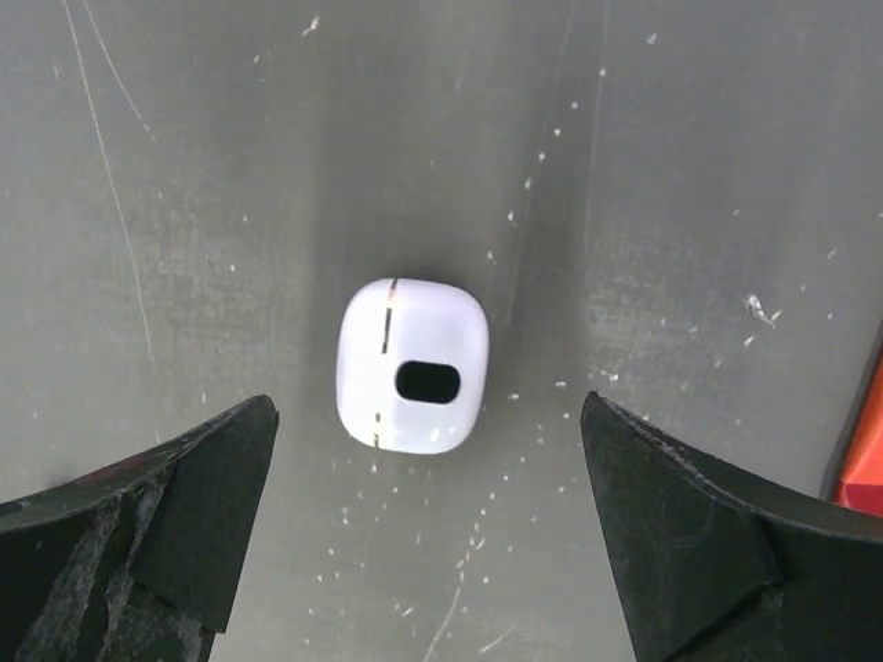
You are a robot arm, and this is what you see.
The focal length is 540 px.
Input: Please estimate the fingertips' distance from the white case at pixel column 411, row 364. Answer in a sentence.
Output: The white case at pixel column 411, row 364 lies roughly 1.4 cm from the fingertips.
